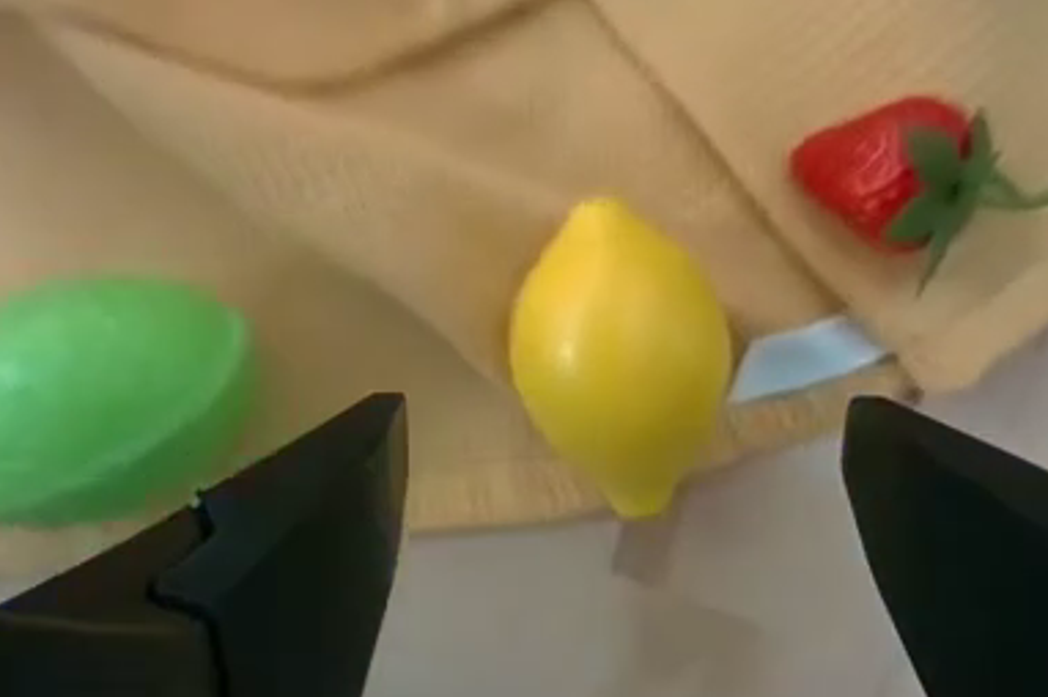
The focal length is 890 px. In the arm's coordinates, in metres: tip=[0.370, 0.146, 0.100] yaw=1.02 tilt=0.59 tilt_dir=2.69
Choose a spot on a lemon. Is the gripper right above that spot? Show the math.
Lemon: at (618, 347)
Going straight down, the gripper lands at: (625, 457)
Offset right in the image ≈ -0.001 m
Offset up in the image ≈ 0.019 m
Image right, in the arm's axes = (cos(yaw), sin(yaw)) = (cos(1.02), sin(1.02)) = (0.523, 0.852)
Image up, in the arm's axes = (-sin(yaw), cos(yaw)) = (-0.852, 0.523)
Move = offset right × image right + offset up × image up = -0.001 × (0.523, 0.852) + 0.019 × (-0.852, 0.523) = (-0.017, 0.009) m
New position = tip + move = (0.370, 0.146) + (-0.017, 0.009) = (0.353, 0.155) m
Length of the move = √((-0.017)² + 0.009²) = 0.019 m
Lined up (within 0.02 m)? 0.019 < 0.02, so yes
